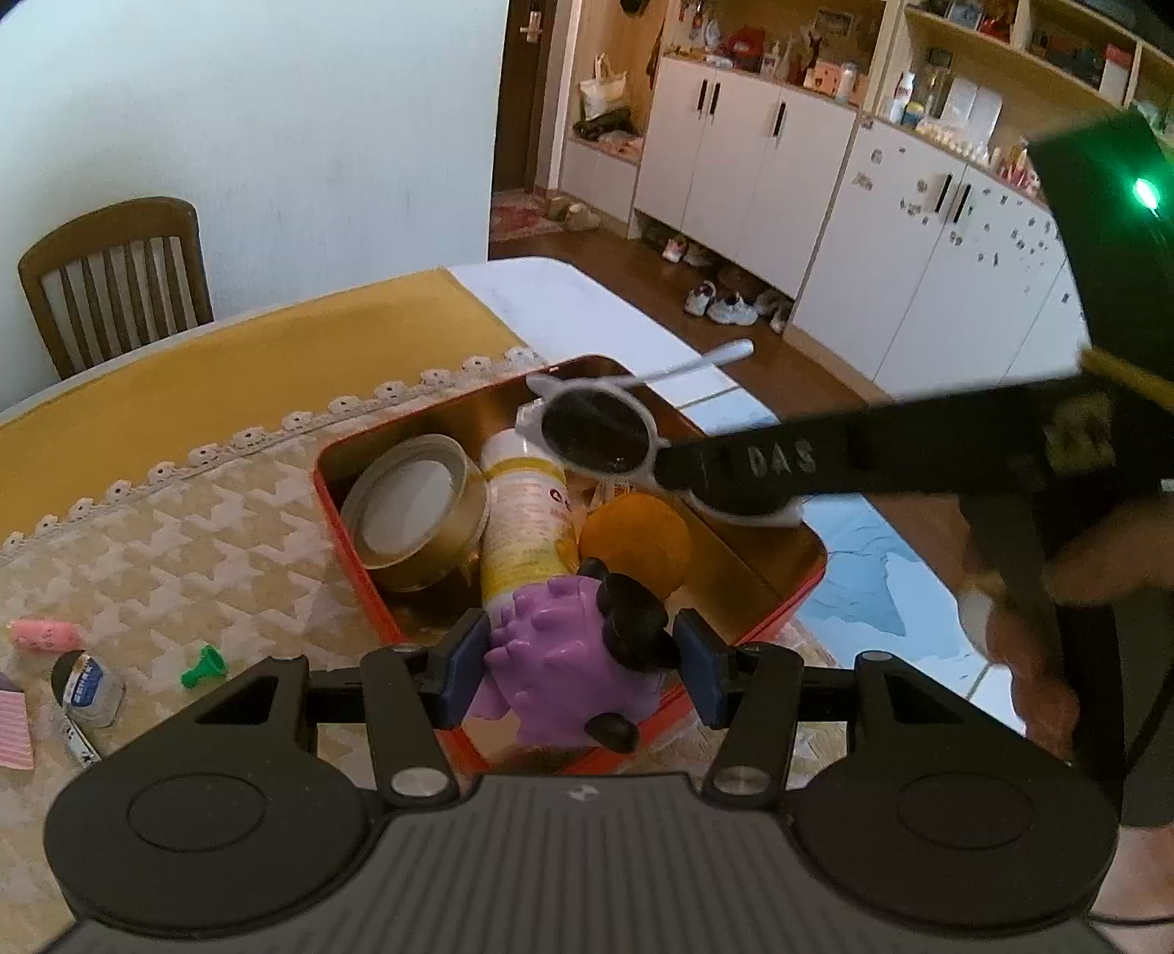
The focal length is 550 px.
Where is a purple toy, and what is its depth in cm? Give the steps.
Location: (552, 664)
Edges: (493, 647), (660, 673)
Size in the image = √((660 − 493)² + (673 − 647)²) = 169 px
Actual size ≈ 4.4 cm
Distance = focal length × actual size / size in the image = 550 × 4.4 / 169 = 14.3 cm
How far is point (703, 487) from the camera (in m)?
0.142
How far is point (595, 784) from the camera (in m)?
0.058
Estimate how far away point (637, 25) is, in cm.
206.6
